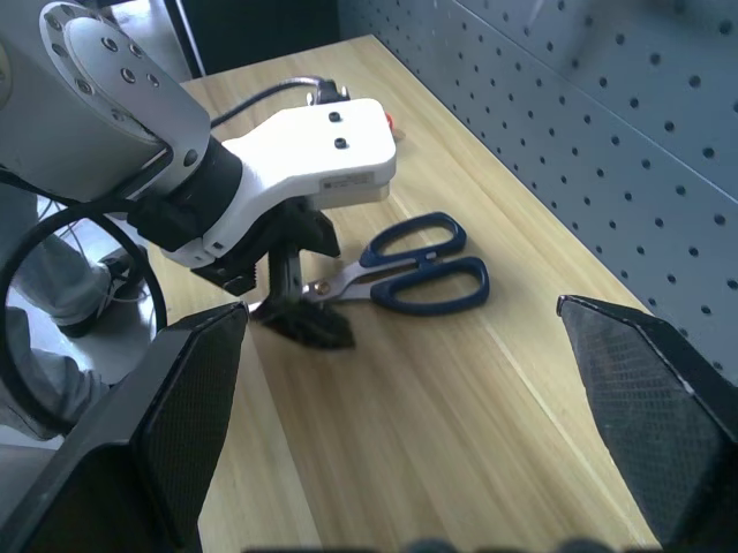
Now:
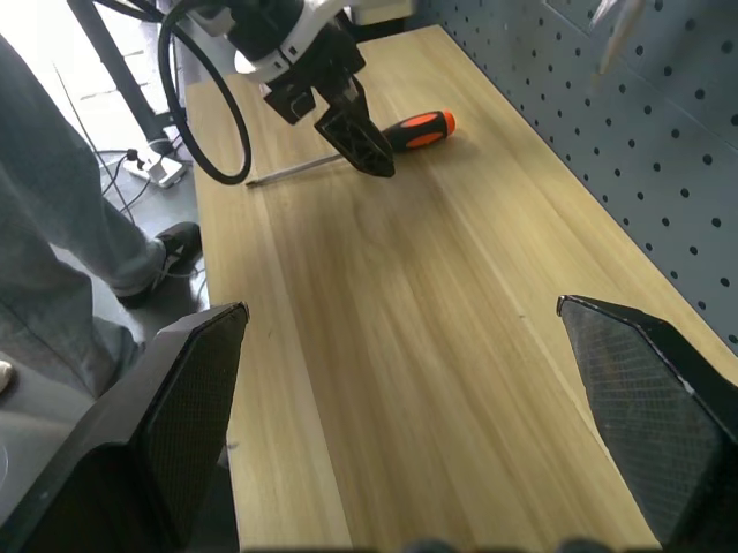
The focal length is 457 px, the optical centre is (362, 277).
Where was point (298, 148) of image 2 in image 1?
hidden
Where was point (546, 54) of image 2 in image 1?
[470, 56]
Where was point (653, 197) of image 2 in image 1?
[574, 180]
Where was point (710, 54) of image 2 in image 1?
[608, 47]
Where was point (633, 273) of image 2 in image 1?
[563, 252]
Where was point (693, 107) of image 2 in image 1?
[599, 95]
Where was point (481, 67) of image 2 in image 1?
[414, 72]
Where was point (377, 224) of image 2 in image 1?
hidden
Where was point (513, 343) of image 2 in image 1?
[459, 323]
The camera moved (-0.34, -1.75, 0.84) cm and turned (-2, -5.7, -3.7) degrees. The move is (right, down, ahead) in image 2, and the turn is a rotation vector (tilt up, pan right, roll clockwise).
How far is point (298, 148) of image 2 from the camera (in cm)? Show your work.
In image 1: hidden, so can't triangulate
Estimated depth ≈ 44.0 cm
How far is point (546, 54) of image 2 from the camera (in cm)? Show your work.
In image 1: (470, 56)
Lens distortion: small
Corrected for the turn = (470, 56) rotated by (2, 5.7, 3.7) degrees = (537, 38)
Parallax in y = 38 - 54 = -16 px
Pixels from centre = 38 - 277 = -239 px
Depth = (focal length · move down - pixels from centre · move ahead) / parallax = (457 · (-1.75) - (-239) · 0.84) / (-16) = (-799.75 - (-200.76)) / (-16) = -598.99 / (-16) = 37.4 cm
